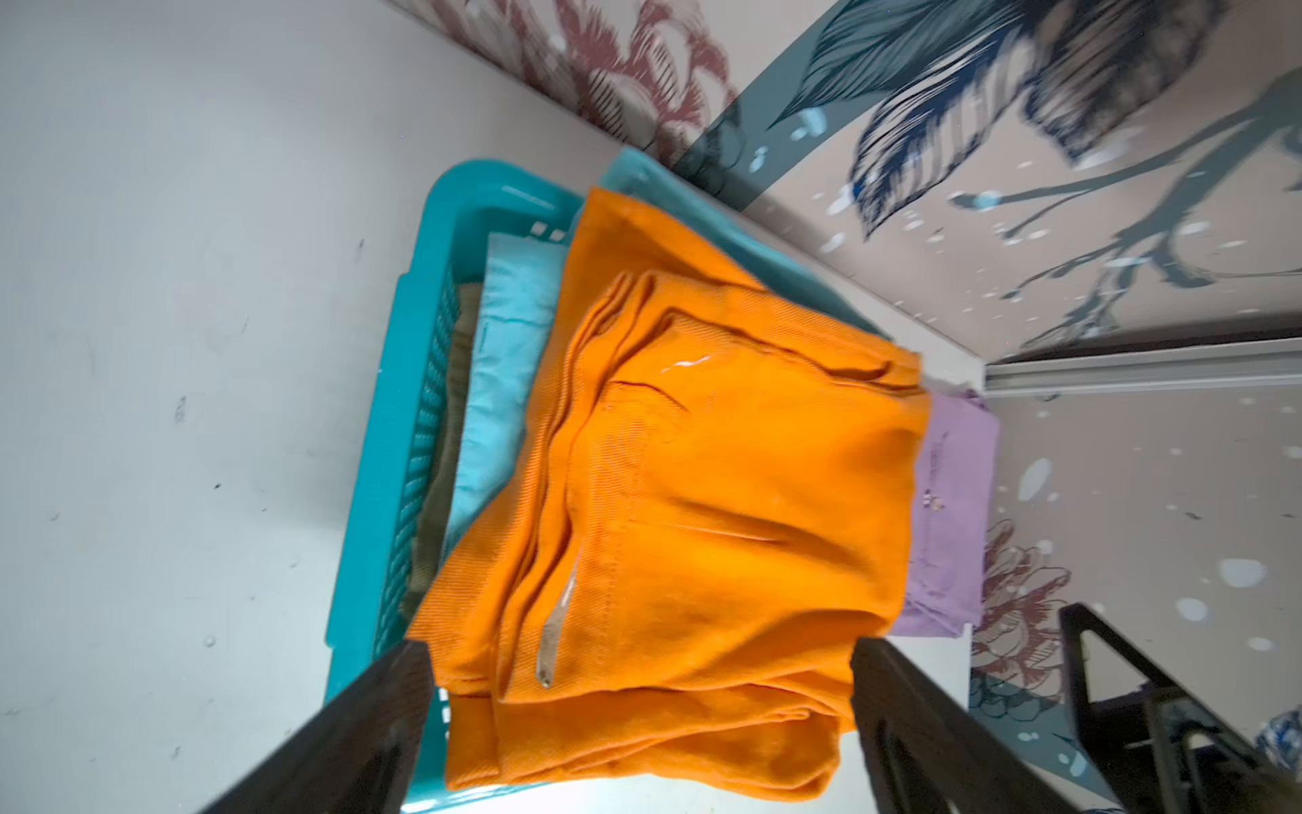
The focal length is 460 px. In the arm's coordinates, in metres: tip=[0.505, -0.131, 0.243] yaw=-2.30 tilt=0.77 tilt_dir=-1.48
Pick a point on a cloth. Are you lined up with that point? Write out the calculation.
Cloth: pixel (648, 608)
Going straight down, the gripper lands at: (489, 541)
Error right in the picture ~ 0.079 m
Error up in the picture ~ -0.041 m
Picture right, in the arm's axes = (cos(yaw), sin(yaw)) = (cos(-2.30), sin(-2.30)) = (-0.666, -0.746)
Picture up, in the arm's axes = (-sin(yaw), cos(yaw)) = (0.746, -0.666)
Move = error right * picture right + error up * picture up = 0.079 * (-0.666, -0.746) + (-0.041) * (0.746, -0.666) = (-0.083, -0.032) m
Target = tip + move = (0.505, -0.131) + (-0.083, -0.032) = (0.422, -0.163) m
Length of the move = sqrt((-0.083)**2 + (-0.032)**2) = 0.089 m
Lined up (within 0.02 m)? 0.089 >= 0.02, so no
